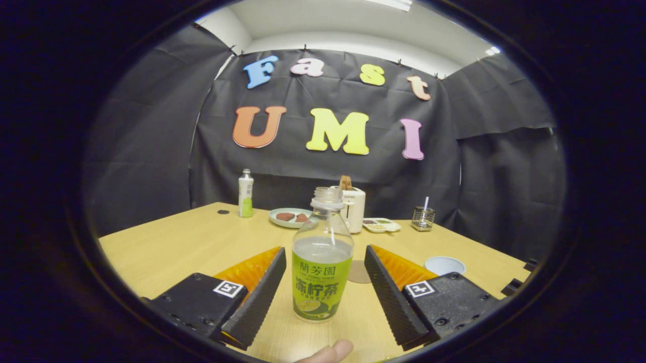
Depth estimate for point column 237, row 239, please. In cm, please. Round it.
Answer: 36cm.
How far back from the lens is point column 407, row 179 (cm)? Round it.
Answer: 87cm.
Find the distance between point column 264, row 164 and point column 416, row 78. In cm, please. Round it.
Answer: 137cm.
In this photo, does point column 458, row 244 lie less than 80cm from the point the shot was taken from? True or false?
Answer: True.
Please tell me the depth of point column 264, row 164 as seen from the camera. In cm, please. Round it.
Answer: 80cm.
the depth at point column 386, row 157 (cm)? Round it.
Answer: 85cm.
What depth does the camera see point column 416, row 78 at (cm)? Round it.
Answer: 88cm.
